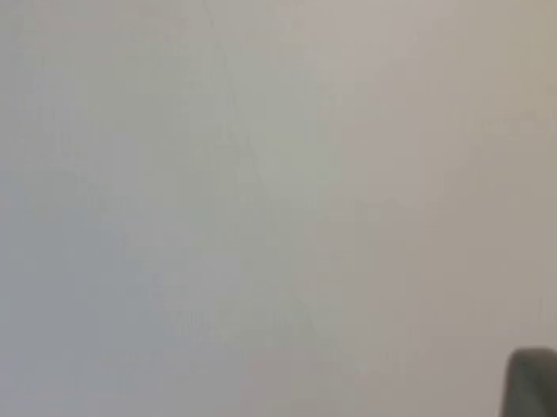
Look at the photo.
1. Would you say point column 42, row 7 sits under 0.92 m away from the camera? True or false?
true
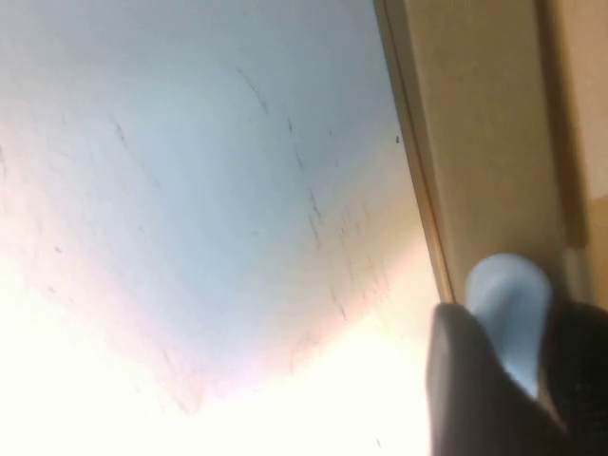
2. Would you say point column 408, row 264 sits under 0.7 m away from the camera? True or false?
true
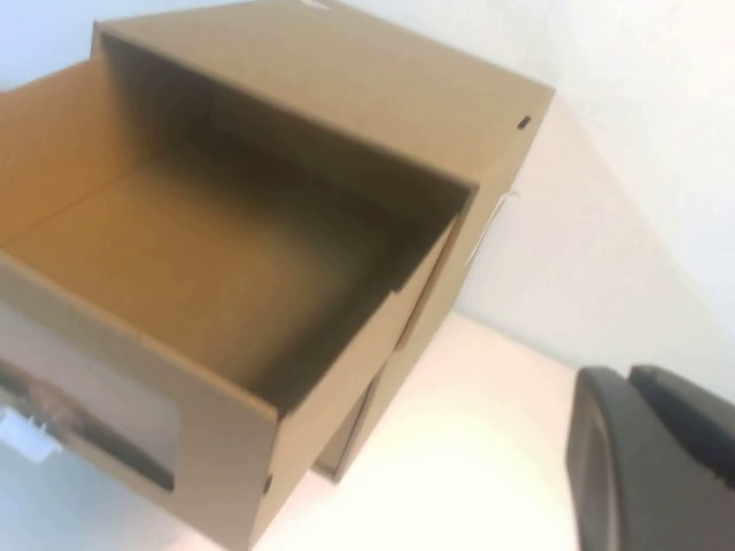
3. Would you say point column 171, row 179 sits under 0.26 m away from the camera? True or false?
false
